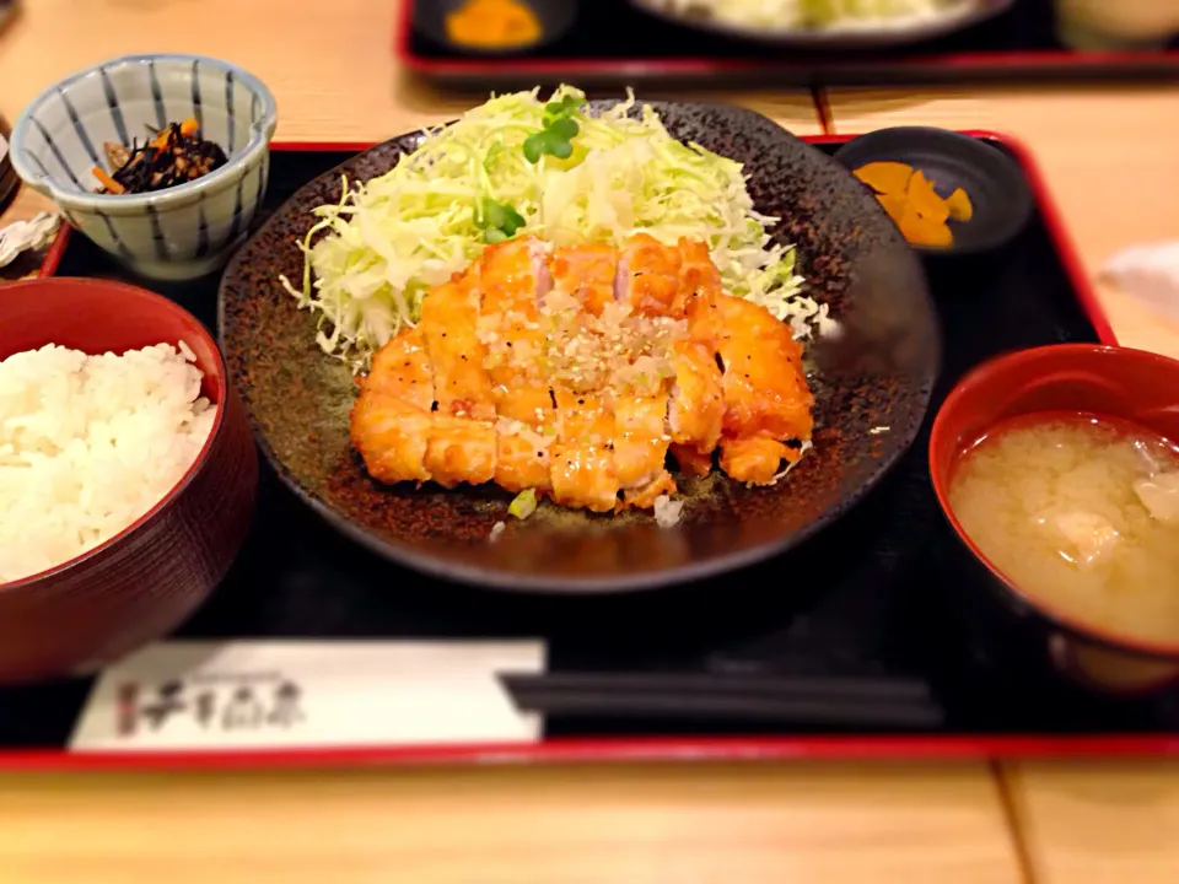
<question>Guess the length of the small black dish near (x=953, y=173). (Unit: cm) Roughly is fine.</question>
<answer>8 centimetres.</answer>
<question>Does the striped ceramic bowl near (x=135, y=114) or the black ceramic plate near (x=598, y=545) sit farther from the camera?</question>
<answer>My answer is the striped ceramic bowl.</answer>
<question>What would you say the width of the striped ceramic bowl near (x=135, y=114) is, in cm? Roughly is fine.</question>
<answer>Close to 10 centimetres.</answer>
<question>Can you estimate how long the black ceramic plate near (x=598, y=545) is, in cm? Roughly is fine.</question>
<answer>23 centimetres end to end.</answer>
